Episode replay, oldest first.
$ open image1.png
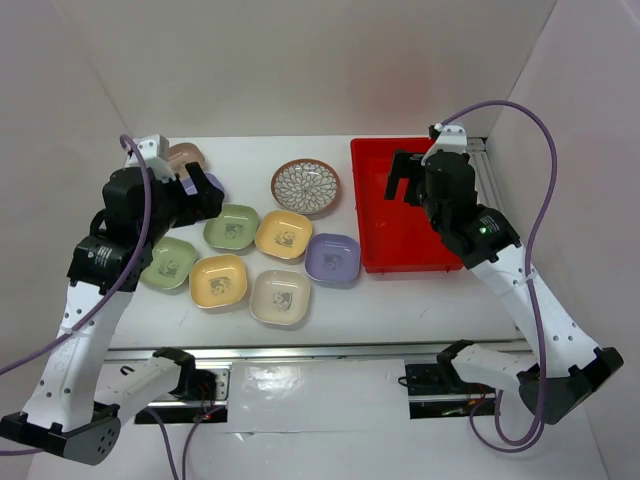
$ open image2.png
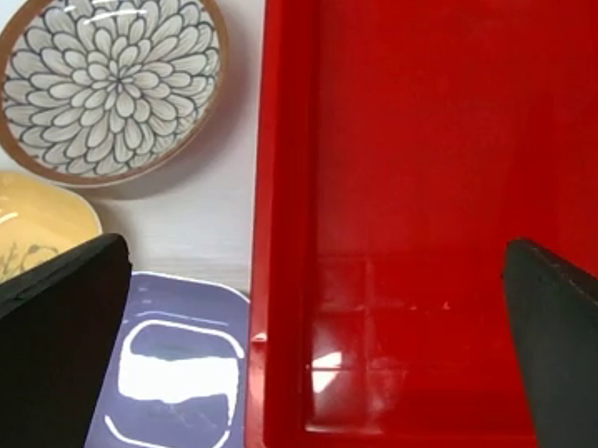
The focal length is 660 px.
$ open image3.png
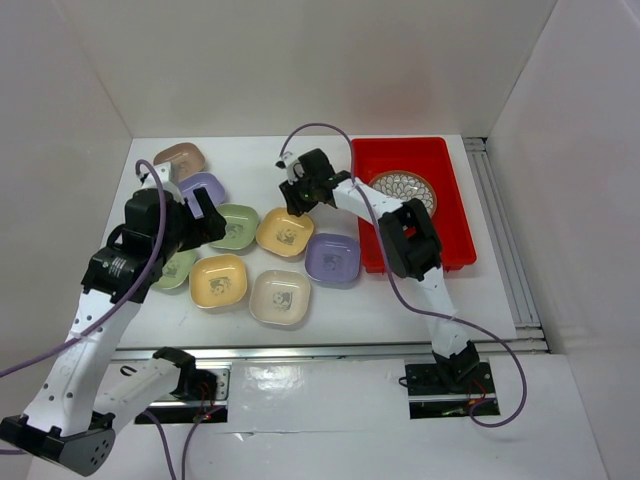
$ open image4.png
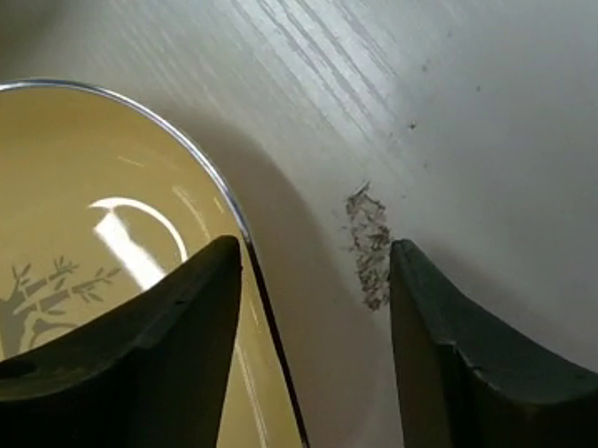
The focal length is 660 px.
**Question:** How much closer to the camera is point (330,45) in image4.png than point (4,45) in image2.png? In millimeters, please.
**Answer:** 385 mm.

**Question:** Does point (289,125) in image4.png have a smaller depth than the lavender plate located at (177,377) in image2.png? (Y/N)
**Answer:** Y.

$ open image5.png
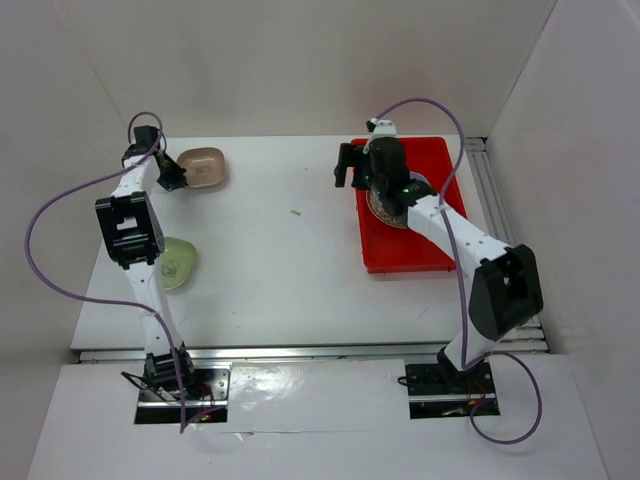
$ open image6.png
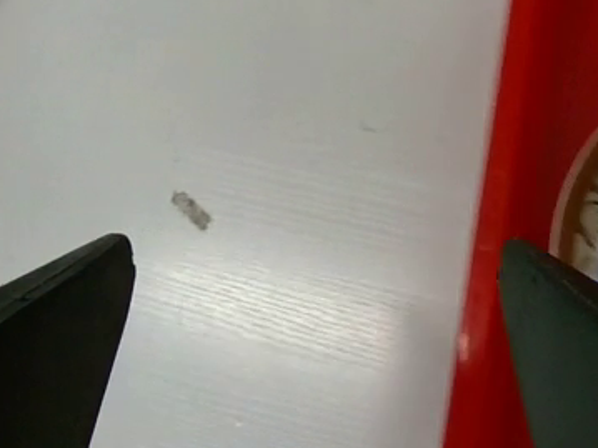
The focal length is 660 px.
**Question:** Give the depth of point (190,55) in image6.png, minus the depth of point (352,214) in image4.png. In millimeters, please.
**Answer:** 246 mm.

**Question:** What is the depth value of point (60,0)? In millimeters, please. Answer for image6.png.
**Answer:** 450 mm.

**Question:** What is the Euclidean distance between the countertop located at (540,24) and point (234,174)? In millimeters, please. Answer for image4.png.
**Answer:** 84 mm.

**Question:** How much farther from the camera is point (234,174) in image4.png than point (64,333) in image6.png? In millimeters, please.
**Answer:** 54 mm.

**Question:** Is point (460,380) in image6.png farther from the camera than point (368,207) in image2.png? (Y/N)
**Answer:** N.

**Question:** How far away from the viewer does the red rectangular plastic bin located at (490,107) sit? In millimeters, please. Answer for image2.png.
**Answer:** 489 mm.

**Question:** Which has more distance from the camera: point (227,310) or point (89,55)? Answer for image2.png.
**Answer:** Point (89,55).

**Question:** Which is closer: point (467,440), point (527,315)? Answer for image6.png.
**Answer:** Point (527,315).

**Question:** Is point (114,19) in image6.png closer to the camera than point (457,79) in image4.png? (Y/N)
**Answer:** N.

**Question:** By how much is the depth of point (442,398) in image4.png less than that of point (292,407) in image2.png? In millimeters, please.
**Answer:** 362 mm.

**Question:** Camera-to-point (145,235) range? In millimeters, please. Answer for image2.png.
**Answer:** 514 mm.

